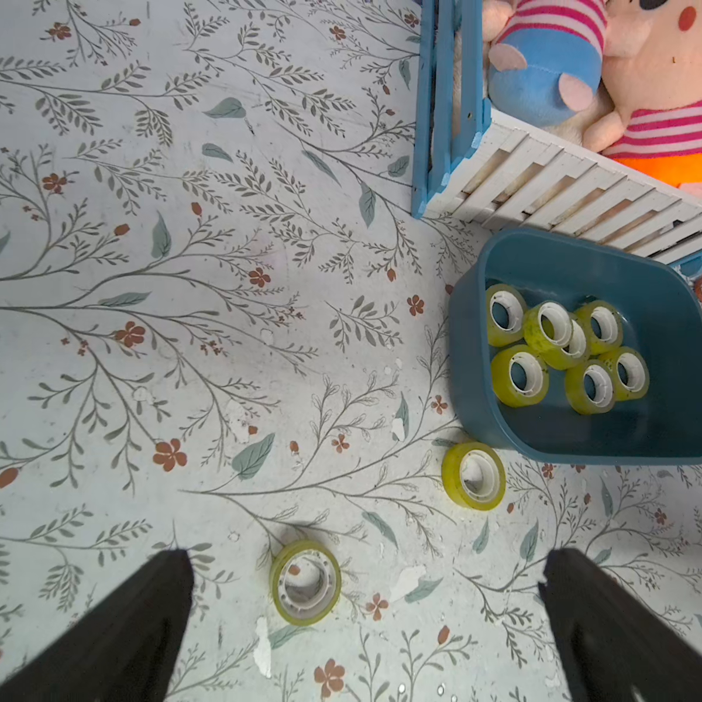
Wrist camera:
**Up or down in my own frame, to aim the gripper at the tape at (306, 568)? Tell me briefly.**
You'd move down.

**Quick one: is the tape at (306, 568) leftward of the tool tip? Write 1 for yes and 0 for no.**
1

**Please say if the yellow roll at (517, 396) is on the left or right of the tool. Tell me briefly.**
Right!

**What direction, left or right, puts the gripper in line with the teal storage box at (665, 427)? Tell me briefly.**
Should be right.

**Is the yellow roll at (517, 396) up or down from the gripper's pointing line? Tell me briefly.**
You'd move down.

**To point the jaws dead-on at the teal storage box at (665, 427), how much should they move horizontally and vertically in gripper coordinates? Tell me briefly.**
Move 27.6 cm right and 14.7 cm down.

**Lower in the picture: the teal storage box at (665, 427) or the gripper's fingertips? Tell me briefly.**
The gripper's fingertips are lower in the picture.

